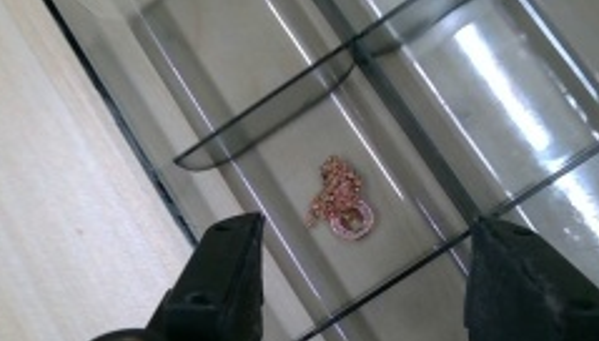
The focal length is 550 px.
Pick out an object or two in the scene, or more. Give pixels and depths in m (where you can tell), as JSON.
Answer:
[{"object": "ring", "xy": [339, 201]}, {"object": "box", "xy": [159, 16], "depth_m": 0.187}]

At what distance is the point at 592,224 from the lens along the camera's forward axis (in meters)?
0.153

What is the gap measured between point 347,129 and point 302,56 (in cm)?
2.8

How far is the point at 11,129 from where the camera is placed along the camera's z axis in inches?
7.48

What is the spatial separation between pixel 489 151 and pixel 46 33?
15.3cm

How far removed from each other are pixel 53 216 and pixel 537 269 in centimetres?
15.6

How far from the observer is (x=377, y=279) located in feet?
0.528

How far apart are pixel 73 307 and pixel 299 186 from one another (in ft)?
0.274

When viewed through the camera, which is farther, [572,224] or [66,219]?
[66,219]

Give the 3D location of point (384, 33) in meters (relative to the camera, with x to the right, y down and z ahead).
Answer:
(0.026, -0.042, 0.170)

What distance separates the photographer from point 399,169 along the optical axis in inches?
6.49

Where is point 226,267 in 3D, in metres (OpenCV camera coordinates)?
(-0.011, 0.015, 0.081)

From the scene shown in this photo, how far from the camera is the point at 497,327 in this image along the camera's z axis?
0.283 ft

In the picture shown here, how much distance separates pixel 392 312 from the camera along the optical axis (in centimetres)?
15.9

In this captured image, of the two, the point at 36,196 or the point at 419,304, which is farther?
the point at 36,196

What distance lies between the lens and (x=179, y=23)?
0.607 feet

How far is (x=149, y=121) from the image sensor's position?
0.182 m
